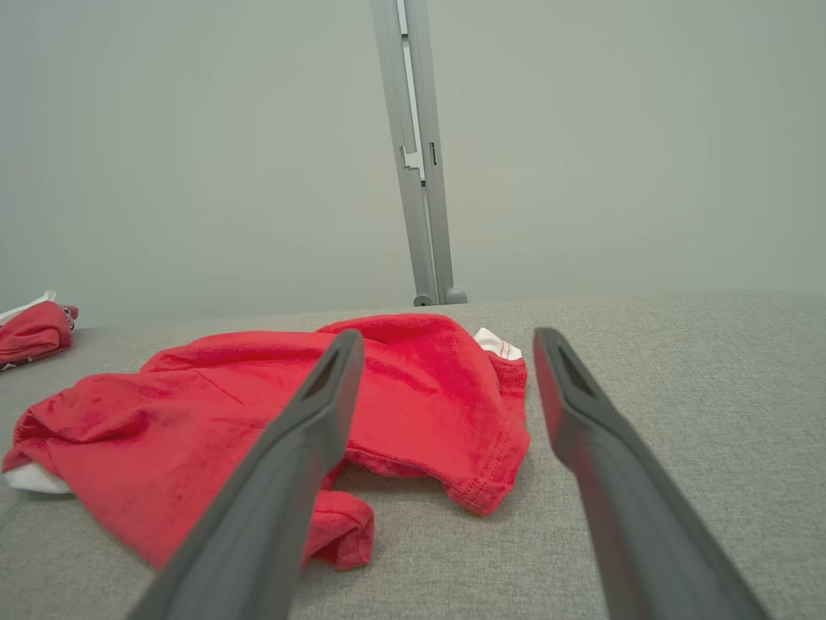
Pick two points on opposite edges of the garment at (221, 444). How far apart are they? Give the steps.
Physical size ≈ 33.4 cm
Edge pixels: (6, 479), (523, 397)
Size in the image = sqrt((523 - 6)^2 + (479 - 397)^2) = 523 px
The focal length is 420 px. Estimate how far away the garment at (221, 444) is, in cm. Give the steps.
Depth = focal length * physical size / size in the image = 420 * 33.4 / 523 = 26.8 cm
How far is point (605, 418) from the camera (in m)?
0.08
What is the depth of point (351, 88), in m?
0.56
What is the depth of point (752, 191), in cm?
56.0
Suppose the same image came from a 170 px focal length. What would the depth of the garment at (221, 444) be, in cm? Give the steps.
Depth = focal length * physical size / size in the image = 170 * 33.4 / 523 = 10.9 cm
